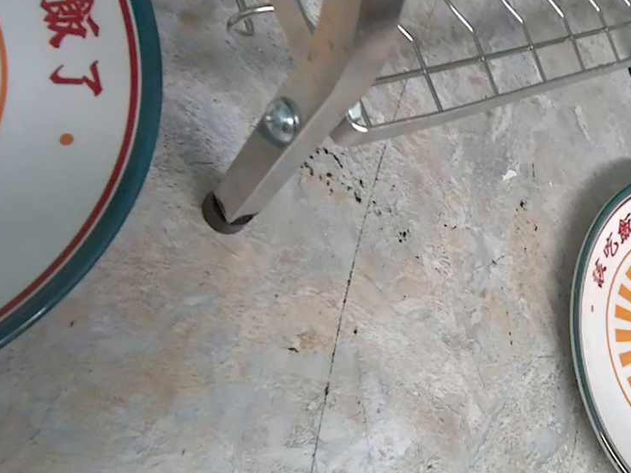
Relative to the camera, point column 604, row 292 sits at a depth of 0.307 metres.
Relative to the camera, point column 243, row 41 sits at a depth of 0.253 metres.
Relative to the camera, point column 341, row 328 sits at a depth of 0.239 metres.
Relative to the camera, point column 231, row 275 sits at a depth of 0.228 metres.
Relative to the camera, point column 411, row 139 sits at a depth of 0.277 metres.
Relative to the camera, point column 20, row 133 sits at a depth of 0.205 metres.
